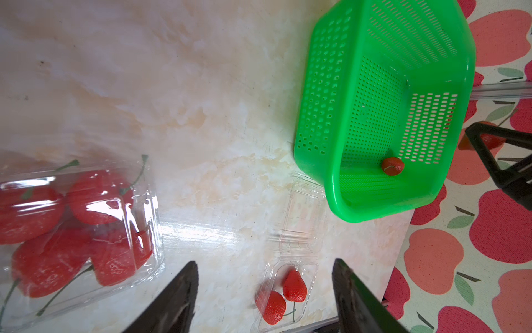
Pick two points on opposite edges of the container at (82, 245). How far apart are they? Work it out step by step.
True span ≈ 12.1 cm
Opposite edges: (66, 164), (83, 304)
Apparent span = √((83 − 66)² + (304 − 164)²) = 141 px
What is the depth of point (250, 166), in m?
0.23
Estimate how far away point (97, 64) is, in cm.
14.3
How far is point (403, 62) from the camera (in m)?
0.34
